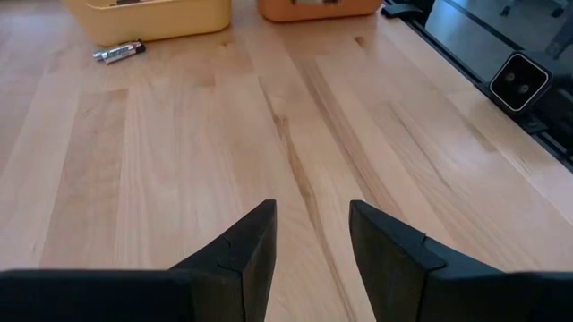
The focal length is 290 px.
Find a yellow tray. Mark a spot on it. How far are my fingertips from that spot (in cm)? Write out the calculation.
Where the fingertips would meet: pixel (315, 214), depth ≈ 11.0 cm
Yellow tray: pixel (158, 19), depth ≈ 34.8 cm
Ahead = object depth − fingertip depth = 34.8 − 11.0 = 23.8 cm
Right of the fingertips ≈ -16.8 cm
Down from the fingertips ≈ -19.4 cm
Distance = √(ahead² + right² + down²) = √(23.8² + (-16.8)² + (-19.4)²) = 35.0 cm
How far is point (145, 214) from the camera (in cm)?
21.9
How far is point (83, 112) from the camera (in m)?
0.289
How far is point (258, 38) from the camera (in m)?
0.382
